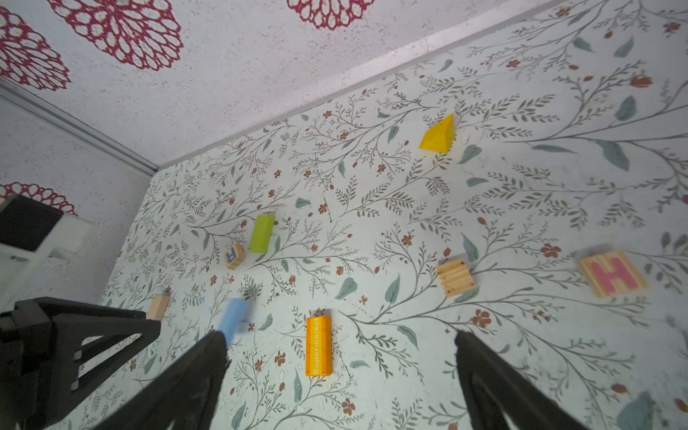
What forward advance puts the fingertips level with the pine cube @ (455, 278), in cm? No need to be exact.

The pine cube @ (455, 278): 13 cm.

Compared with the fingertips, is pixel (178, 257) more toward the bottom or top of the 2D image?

Pixel (178, 257) is nearer the top of the 2D image than the fingertips.

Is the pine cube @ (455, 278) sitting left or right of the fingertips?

Easy: right.

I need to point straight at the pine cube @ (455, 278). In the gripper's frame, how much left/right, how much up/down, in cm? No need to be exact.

It's 12 cm to the right and 8 cm down in the gripper's frame.

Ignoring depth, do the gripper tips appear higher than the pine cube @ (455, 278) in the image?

No.

